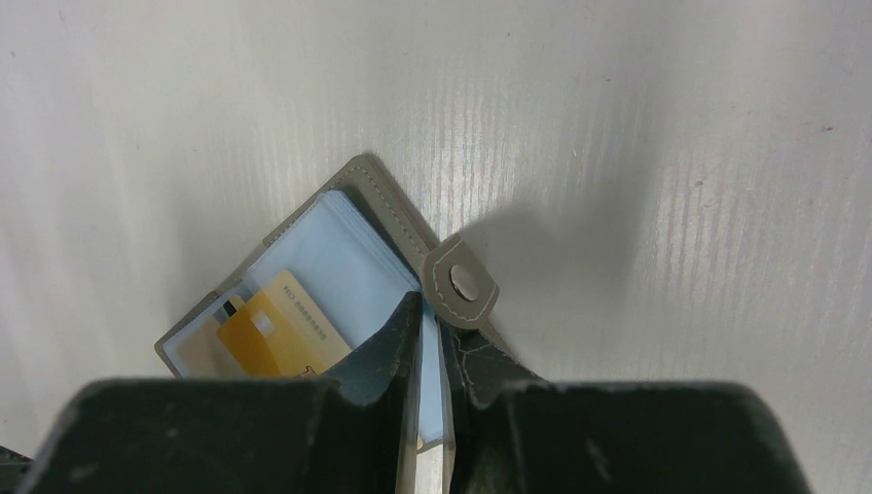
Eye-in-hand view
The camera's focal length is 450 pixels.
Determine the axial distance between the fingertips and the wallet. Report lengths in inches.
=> 0.4 inches
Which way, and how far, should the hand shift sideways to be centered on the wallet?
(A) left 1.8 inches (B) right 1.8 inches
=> (A) left 1.8 inches
